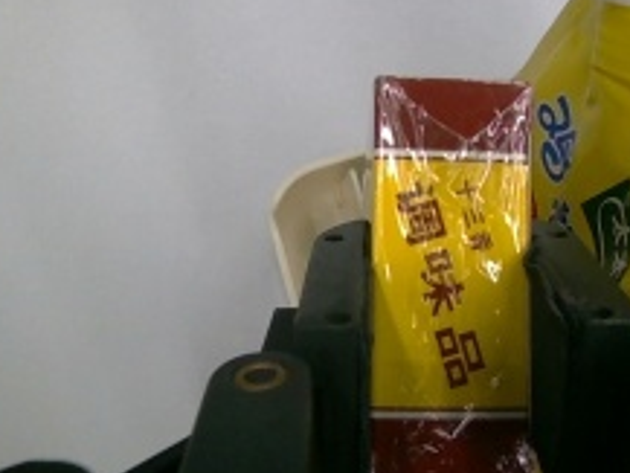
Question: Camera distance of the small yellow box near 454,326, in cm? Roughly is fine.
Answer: Depth: 9cm.

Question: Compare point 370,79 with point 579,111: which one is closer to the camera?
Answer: Point 579,111 is in front.

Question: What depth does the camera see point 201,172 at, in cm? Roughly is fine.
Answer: Estimated at 30cm.

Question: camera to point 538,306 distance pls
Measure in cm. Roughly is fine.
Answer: Roughly 9cm.

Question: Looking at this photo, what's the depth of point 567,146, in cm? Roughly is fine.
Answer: Its depth is about 16cm.

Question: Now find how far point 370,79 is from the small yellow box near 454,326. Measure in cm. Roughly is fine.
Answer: 24cm

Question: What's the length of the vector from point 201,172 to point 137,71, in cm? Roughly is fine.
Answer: The distance is about 6cm.

